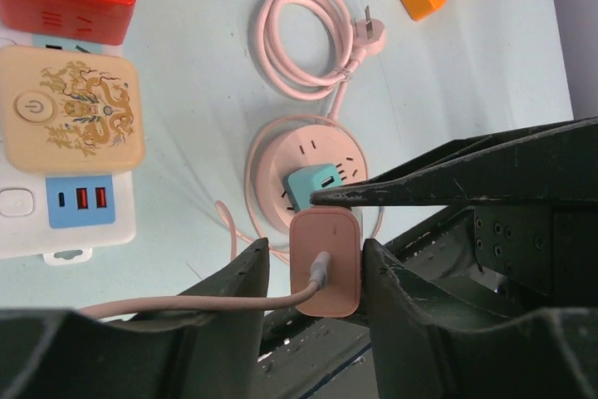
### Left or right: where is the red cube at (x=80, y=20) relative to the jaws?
left

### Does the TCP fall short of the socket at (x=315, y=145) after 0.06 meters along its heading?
Yes.

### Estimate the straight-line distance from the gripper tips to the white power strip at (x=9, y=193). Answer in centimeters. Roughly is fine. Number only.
18

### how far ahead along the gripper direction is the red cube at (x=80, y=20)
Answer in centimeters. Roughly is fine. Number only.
11

